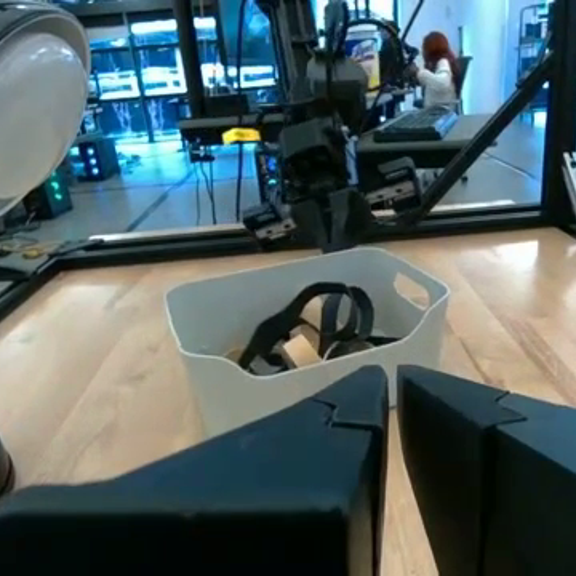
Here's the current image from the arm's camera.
**Question:** How far would the fingers have to move in a straight line to touch the white-looking bin seen at column 216, row 306 in cm? Round it.
**Answer:** 34 cm.

